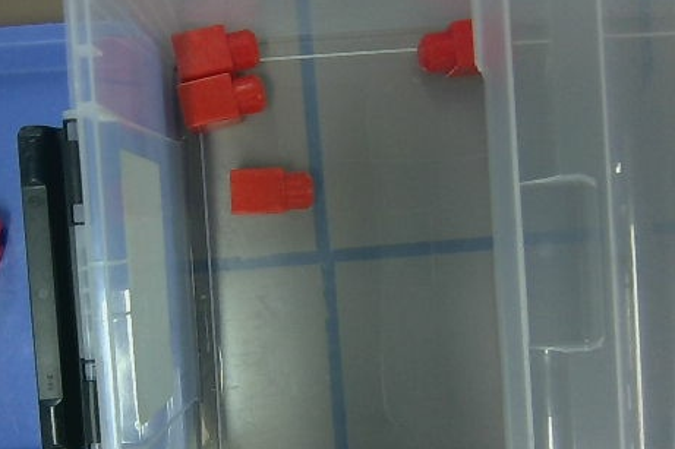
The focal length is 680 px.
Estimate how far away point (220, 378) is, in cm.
50.5
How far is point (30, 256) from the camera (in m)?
0.356
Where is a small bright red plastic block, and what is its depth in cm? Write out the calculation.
Pixel: (207, 51)
Edge pixels: (176, 58), (257, 43)
Apparent span = sqrt((257 - 176)^2 + (58 - 43)^2) = 82 px
Physical span ≈ 5.6 cm
Distance from the camera = focal length * physical span / apparent span = 680 * 5.6 / 82 = 46.4 cm
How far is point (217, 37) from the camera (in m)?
0.461
